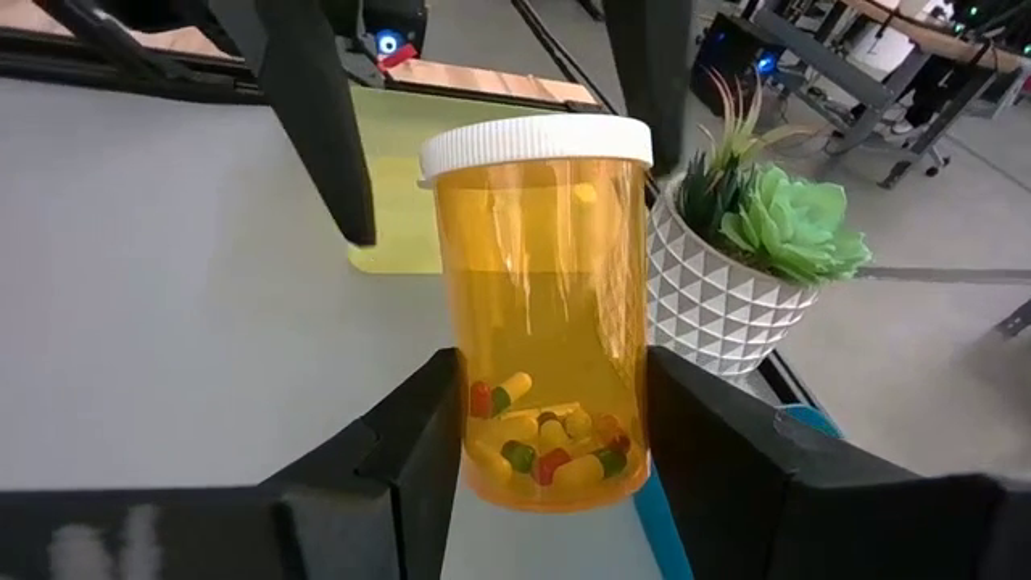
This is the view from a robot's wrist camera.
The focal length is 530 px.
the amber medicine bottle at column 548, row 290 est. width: 36 mm.
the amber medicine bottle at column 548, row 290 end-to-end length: 67 mm.
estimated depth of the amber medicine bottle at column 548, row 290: 89 mm.
